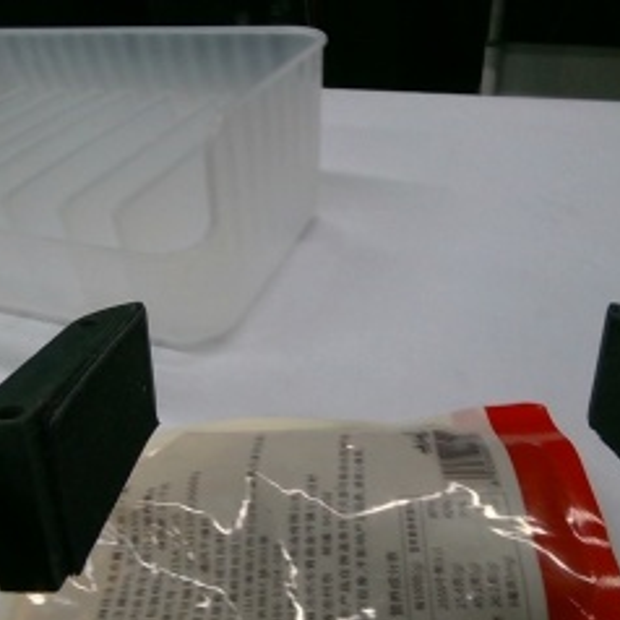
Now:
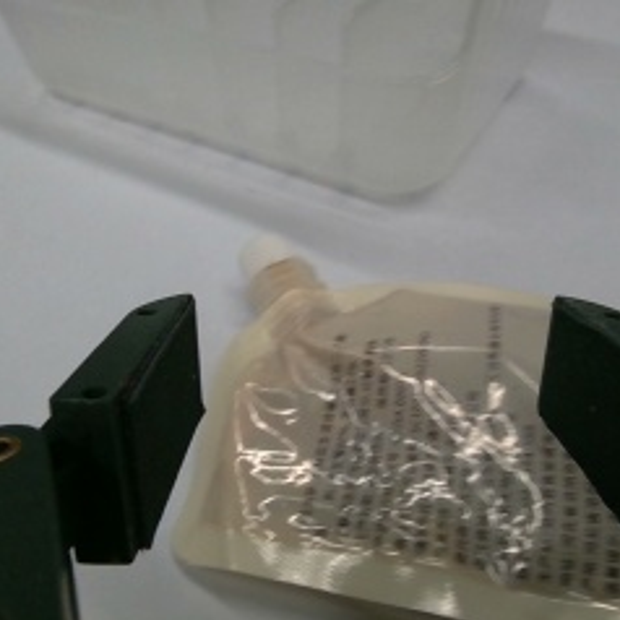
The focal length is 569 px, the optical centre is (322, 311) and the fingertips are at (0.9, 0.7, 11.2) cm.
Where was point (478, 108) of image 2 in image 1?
[258, 257]
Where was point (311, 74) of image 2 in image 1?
[99, 255]
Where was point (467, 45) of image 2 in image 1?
[215, 221]
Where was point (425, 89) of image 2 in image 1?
[189, 259]
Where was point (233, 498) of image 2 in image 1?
out of view
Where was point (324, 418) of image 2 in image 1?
[111, 568]
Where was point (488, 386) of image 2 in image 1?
[248, 513]
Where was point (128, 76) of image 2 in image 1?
out of view
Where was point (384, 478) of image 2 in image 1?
[162, 616]
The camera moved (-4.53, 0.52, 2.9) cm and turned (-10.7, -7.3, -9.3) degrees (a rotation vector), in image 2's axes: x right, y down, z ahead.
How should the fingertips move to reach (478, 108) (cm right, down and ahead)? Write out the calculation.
In image 1: (258, 257)
Lens distortion: small
With the camera's turn undone = (258, 257) rotated by (10.7, 7.3, 9.3) degrees = (348, 143)
Shift in x = 348 - 478 = -130 px
Pixels from centre = 348 - 322 = 26 px
Depth = (focal length * move right - pixels from centre * move ahead) / shift = (569 * (-4.53) - 26 * 2.9) / (-130) = (-2577.57 - 75.4) / (-130) = -2652.97 / (-130) = 20.4 cm
Right of the camera = (x - centre x) * depth / focal length = (478 - 322) * 20.4 / 569 = 5.6 cm
Down from the camera = (y - centre y) * depth / focal length = (108 - 311) * 20.4 / 569 = -7.3 cm
Offset = (right, down, depth) - fingertips = (5.6, -7.3, 20.4) - (0.9, 0.7, 11.2) = (4.7, -8.0, 9.2) cm
Would closing now pinch that exact spot? no
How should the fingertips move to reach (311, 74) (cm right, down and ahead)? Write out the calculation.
In image 1: (99, 255)
Lens distortion: small
With the camera's turn undone = (99, 255) rotated by (10.7, 7.3, 9.3) degrees = (192, 119)
Shift in x = 192 - 311 = -119 px
Pixels from centre = 192 - 322 = -130 px
Depth = (focal length * move right - pixels from centre * move ahead) / shift = (569 * (-4.53) - (-130) * 2.9) / (-119) = (-2577.57 - (-377)) / (-119) = -2200.57 / (-119) = 18.5 cm
Right of the camera = (x - centre x) * depth / focal length = (311 - 322) * 18.5 / 569 = -0.4 cm
Down from the camera = (y - centre y) * depth / focal length = (74 - 311) * 18.5 / 569 = -7.7 cm
Offset = (right, down, depth) - fingertips = (-0.4, -7.7, 18.5) - (0.9, 0.7, 11.2) = (-1.3, -8.4, 7.3) cm
Would closing now pinch that exact spot? no
